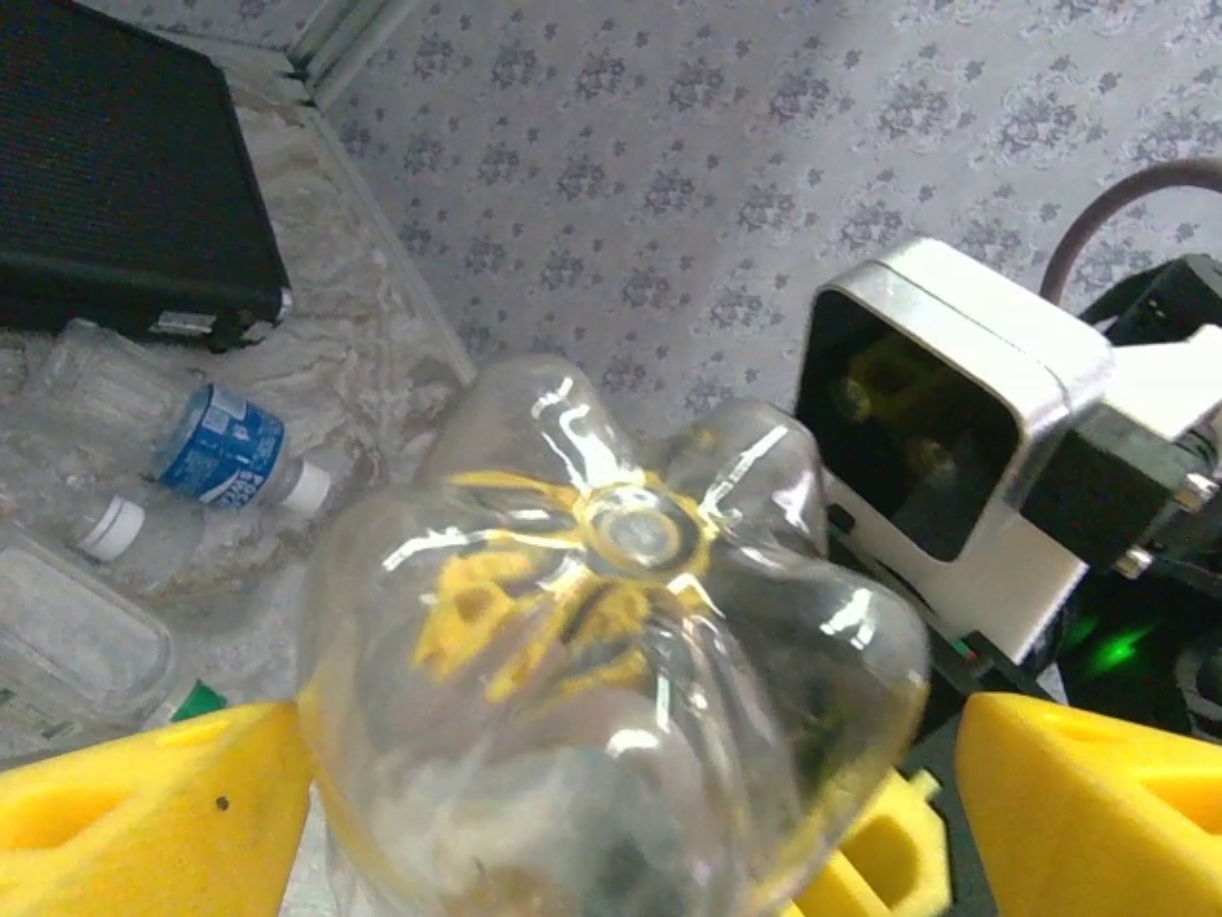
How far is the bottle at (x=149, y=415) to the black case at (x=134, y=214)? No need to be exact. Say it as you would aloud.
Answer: one hundred twenty-four millimetres
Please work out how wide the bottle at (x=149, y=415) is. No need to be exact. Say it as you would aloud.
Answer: sixty-one millimetres
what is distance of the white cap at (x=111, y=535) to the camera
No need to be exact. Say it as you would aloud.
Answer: three hundred seventy-nine millimetres
